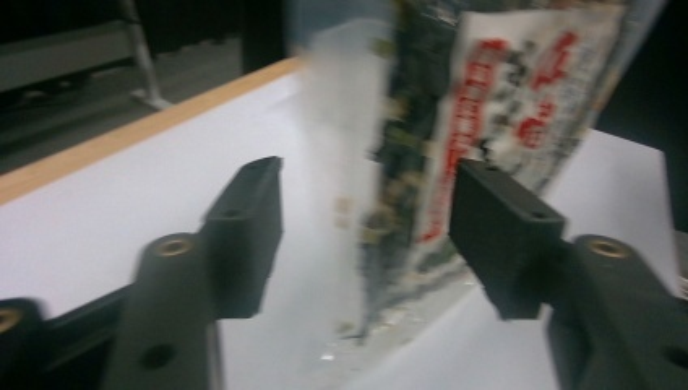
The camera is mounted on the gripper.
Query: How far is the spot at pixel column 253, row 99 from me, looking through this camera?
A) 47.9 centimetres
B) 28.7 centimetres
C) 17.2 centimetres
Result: A) 47.9 centimetres
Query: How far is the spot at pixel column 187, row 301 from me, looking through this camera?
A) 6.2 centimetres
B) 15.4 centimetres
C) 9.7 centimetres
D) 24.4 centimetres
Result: A) 6.2 centimetres
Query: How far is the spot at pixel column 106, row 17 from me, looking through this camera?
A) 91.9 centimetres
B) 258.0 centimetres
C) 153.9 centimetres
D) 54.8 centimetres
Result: C) 153.9 centimetres
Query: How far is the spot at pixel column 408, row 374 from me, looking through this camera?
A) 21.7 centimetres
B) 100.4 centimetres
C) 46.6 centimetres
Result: A) 21.7 centimetres
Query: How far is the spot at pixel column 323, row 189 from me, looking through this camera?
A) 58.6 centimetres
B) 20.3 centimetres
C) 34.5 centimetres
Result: C) 34.5 centimetres
